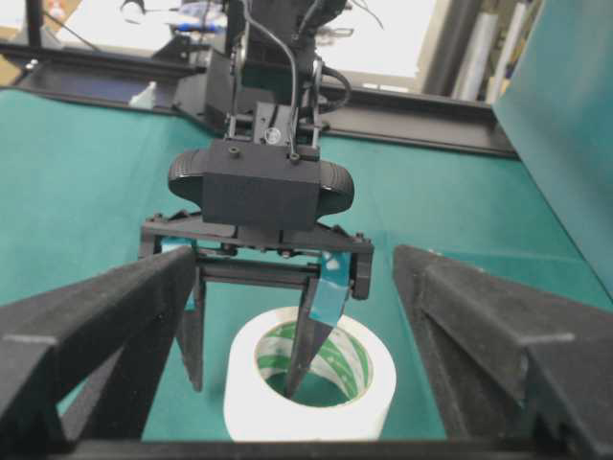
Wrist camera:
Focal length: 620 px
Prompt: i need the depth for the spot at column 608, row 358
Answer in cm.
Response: 7.9

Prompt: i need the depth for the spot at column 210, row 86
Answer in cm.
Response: 76.8

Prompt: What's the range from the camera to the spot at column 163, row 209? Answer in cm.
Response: 59.9

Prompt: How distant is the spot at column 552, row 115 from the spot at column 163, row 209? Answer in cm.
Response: 49.1

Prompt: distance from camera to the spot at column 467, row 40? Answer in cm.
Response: 283.8

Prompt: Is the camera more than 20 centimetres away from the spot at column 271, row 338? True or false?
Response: True.

